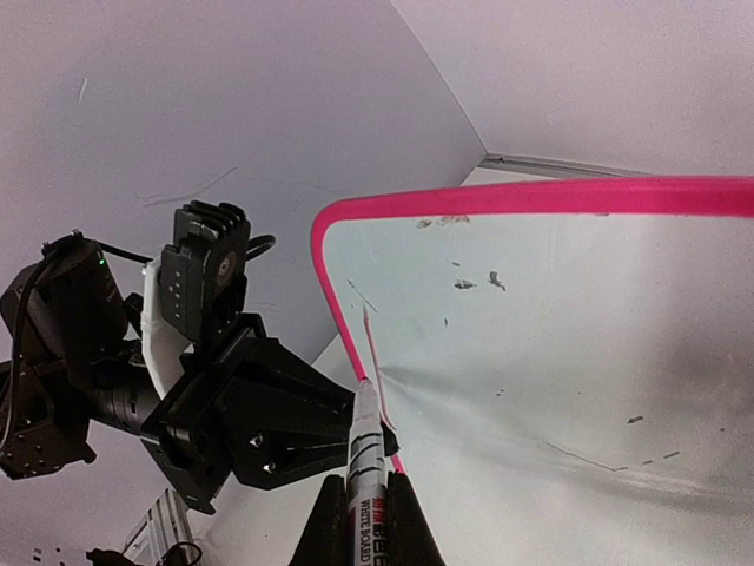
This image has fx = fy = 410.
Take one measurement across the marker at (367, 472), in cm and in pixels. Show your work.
Actual span ~ 1.0 cm
Edge pixels: (346, 472), (387, 472)
Apparent span = 387 - 346 = 41 px
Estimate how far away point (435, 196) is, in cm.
9.3
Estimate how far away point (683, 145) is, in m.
0.340
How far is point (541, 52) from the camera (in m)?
0.394
